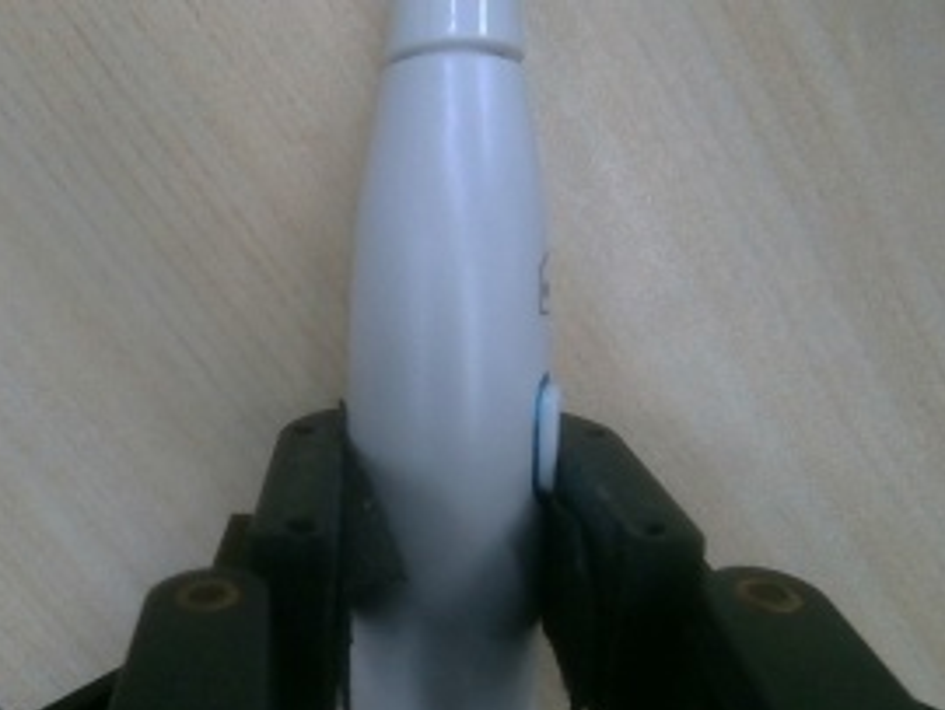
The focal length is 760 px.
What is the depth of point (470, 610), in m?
0.088
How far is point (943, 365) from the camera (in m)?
0.113
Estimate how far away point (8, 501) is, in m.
0.115
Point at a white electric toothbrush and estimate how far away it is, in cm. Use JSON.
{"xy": [449, 341], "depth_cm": 8.3}
